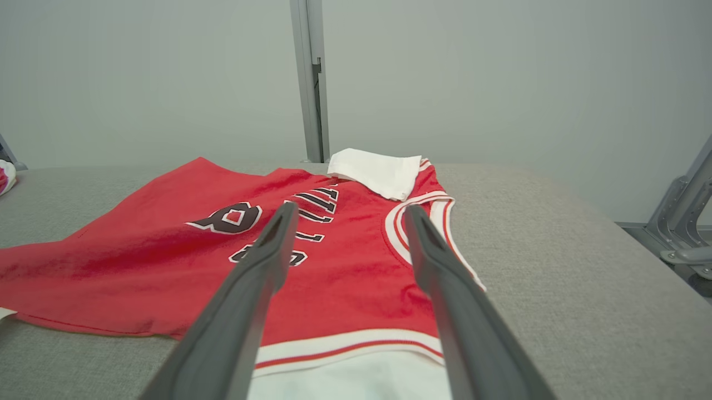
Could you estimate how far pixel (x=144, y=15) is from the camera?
roughly 23.4 in
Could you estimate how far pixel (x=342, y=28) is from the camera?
roughly 23.3 in
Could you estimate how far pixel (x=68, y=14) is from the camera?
roughly 23.5 in
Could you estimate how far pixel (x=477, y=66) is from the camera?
roughly 23.9 in
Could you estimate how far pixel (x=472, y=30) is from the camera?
roughly 22.5 in
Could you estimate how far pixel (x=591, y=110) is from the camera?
roughly 24.7 in
